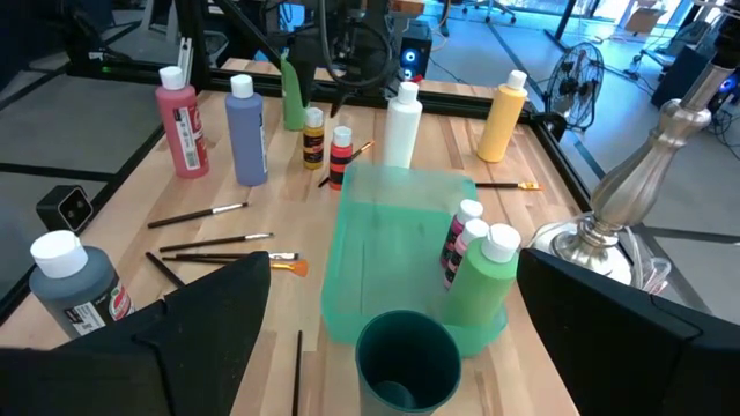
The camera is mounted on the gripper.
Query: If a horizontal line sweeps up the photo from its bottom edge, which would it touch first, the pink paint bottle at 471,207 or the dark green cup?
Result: the dark green cup
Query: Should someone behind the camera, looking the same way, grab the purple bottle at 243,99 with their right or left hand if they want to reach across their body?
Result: right
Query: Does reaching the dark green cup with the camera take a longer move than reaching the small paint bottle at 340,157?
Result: no
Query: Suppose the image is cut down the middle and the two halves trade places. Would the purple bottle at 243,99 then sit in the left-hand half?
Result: no
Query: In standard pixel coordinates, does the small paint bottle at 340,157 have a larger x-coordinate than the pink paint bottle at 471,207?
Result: no
